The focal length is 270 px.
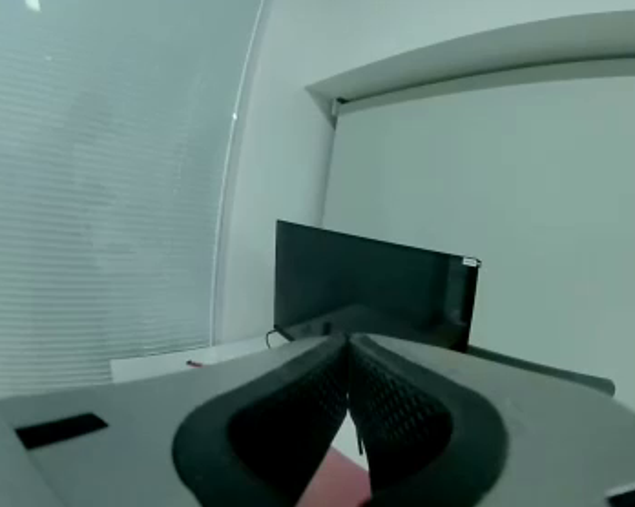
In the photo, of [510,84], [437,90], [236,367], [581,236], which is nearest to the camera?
[236,367]

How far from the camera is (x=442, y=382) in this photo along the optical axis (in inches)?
2.76

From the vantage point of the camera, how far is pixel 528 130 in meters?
0.57

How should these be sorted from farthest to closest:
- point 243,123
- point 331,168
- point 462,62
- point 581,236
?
point 331,168, point 243,123, point 462,62, point 581,236

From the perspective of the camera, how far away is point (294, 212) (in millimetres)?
1142

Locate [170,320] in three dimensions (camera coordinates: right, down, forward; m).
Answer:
(-0.512, 0.245, 0.931)

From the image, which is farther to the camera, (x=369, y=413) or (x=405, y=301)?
(x=405, y=301)

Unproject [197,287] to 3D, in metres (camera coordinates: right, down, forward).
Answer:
(-0.427, 0.130, 0.974)

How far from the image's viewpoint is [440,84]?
0.75 meters

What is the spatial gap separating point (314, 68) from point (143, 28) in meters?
0.68

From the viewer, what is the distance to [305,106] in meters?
1.06

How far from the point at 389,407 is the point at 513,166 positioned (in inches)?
31.23

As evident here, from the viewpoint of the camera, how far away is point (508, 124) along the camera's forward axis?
0.61 m

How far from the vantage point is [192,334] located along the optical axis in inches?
39.13

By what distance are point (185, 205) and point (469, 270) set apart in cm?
86.2

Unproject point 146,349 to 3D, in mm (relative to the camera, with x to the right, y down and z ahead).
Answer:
(-585, 347, 889)

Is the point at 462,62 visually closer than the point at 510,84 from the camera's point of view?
No

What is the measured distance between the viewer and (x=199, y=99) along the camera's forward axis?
0.82 m

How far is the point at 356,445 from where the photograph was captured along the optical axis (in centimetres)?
58.3

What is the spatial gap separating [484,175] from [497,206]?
99 mm

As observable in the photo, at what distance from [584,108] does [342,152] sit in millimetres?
875

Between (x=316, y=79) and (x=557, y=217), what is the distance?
0.99 metres

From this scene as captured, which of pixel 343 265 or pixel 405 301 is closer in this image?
pixel 405 301
